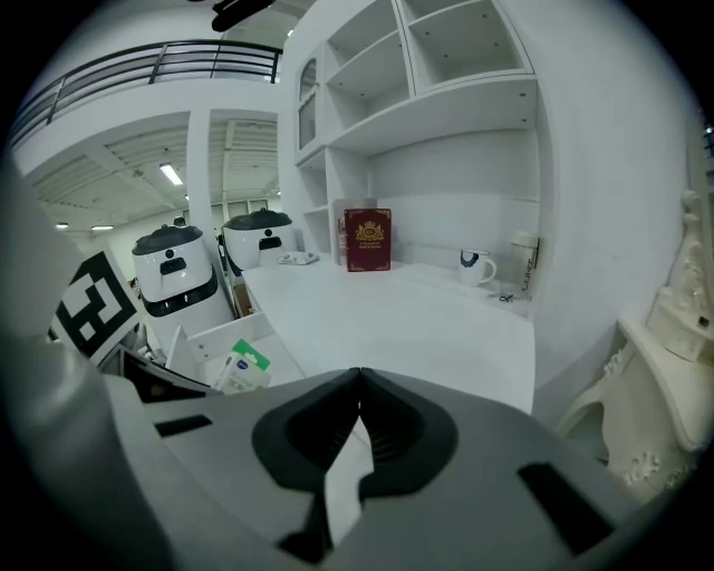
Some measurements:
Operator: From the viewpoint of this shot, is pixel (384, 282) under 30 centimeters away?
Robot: No
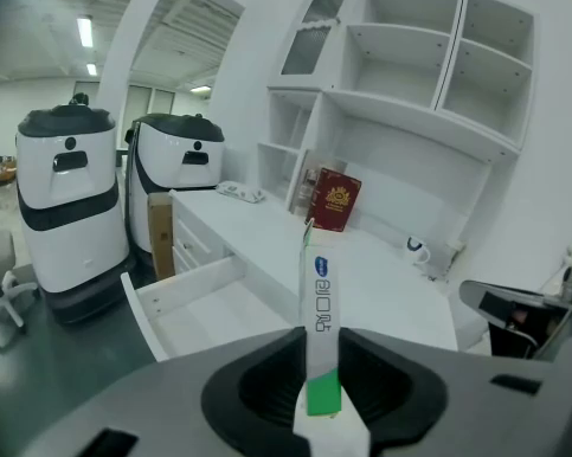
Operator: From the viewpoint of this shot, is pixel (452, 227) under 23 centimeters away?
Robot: No
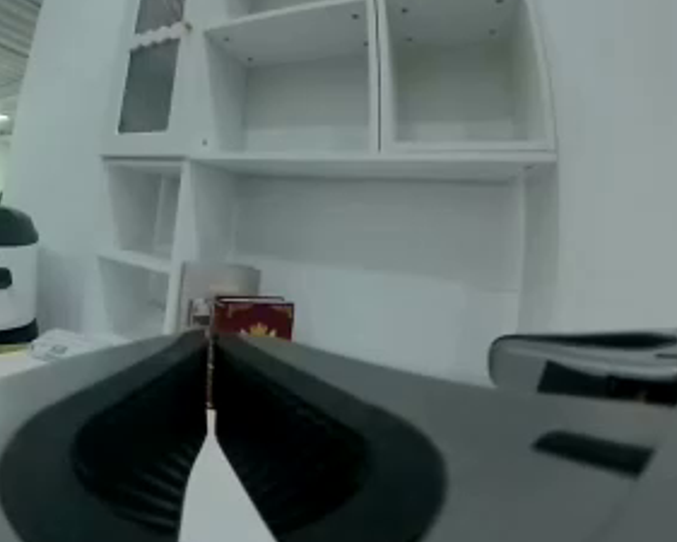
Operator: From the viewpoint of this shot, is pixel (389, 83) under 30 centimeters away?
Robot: No
